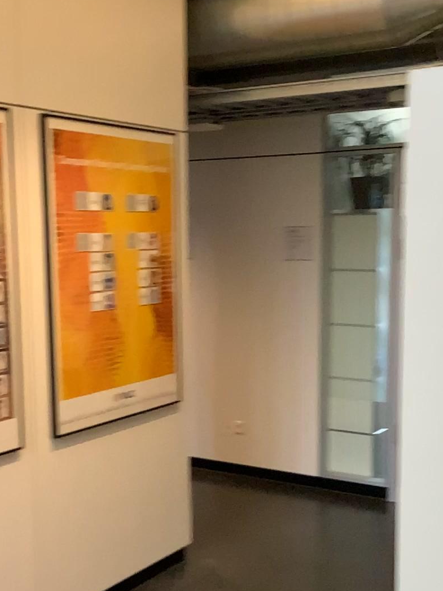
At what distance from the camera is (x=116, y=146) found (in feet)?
13.1

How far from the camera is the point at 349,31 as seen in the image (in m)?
4.30

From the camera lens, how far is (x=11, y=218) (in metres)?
3.40

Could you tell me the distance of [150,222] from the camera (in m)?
4.27

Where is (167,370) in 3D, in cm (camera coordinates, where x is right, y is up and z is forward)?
(-27, -37, 442)

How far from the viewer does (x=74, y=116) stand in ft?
12.2

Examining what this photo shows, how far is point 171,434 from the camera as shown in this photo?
4.44 meters

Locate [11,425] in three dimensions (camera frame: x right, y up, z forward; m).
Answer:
(-0.82, -0.50, 3.46)

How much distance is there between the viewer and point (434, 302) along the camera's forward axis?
3.99 ft

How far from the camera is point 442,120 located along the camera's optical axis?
120 cm

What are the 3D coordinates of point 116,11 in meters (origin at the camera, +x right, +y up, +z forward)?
(-0.45, 1.23, 3.98)

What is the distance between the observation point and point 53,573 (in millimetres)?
3689
